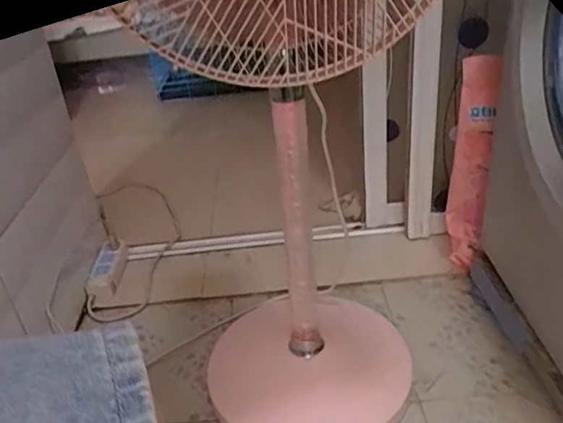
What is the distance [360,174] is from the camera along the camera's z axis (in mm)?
1267

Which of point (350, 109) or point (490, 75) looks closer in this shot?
point (490, 75)

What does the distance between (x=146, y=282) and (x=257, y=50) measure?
0.76 m

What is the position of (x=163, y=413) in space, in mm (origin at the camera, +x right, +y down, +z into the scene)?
(-190, 324, 877)

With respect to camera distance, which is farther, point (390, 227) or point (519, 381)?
point (390, 227)

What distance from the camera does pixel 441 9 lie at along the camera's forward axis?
39.71 inches

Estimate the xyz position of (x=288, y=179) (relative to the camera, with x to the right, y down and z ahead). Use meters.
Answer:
(0.009, -0.042, 0.720)

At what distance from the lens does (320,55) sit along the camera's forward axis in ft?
1.67

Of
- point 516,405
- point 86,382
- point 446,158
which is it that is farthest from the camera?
point 446,158

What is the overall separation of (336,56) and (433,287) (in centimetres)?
67.8

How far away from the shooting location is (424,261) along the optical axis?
1.24 m

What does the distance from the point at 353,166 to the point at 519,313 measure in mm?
508

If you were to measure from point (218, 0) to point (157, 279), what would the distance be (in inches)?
30.45

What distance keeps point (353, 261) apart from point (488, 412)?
46.9 cm

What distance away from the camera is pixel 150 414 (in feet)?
0.84

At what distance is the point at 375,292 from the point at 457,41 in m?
0.51

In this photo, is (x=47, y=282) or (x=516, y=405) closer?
(x=516, y=405)

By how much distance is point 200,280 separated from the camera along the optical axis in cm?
114.7

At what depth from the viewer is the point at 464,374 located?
884 mm

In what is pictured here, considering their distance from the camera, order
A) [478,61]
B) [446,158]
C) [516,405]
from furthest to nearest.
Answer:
[446,158] > [478,61] > [516,405]

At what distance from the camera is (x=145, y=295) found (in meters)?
1.14

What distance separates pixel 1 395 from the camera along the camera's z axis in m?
0.23

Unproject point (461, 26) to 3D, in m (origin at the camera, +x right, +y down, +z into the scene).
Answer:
(0.339, -0.349, 1.030)
